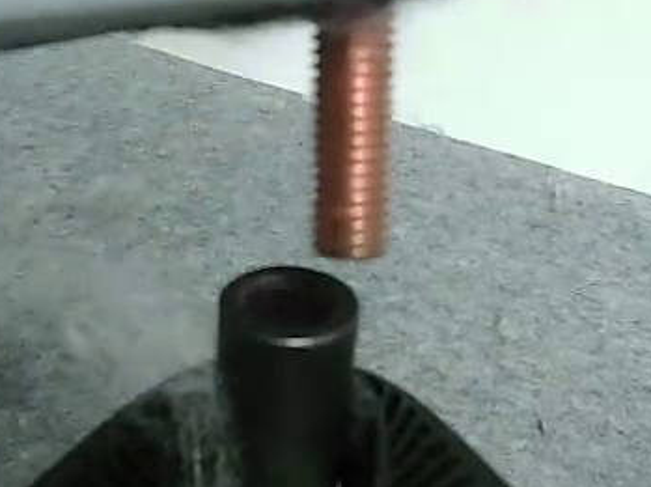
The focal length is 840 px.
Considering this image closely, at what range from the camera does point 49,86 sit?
50.5 centimetres

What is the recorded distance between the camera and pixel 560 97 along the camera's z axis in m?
0.454

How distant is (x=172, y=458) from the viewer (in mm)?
108

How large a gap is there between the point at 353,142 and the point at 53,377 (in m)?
0.235

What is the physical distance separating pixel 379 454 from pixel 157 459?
2.9 cm

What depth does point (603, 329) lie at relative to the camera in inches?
13.80

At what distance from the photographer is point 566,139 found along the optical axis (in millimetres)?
463

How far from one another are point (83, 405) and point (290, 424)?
7.66 inches

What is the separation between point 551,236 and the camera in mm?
408

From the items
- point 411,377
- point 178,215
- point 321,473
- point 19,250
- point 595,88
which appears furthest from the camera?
point 595,88

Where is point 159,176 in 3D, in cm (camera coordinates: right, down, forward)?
(-8.4, -3.4, 42.4)

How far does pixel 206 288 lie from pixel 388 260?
85 mm

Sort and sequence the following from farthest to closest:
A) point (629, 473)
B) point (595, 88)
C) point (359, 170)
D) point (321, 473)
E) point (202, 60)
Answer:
point (202, 60) > point (595, 88) > point (629, 473) > point (321, 473) > point (359, 170)

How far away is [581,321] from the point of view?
35.3 cm

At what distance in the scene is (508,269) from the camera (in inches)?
15.04

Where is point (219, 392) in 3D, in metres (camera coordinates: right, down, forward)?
(-0.014, 0.020, 0.114)

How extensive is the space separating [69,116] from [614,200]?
0.988 feet

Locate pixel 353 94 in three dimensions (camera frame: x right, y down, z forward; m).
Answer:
(0.003, -0.016, 0.091)

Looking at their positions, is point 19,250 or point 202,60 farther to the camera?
point 202,60

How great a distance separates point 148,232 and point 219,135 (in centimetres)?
10.6

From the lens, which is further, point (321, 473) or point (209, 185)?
point (209, 185)

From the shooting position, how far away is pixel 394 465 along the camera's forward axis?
0.355 ft

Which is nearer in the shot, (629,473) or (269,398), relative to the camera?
(269,398)
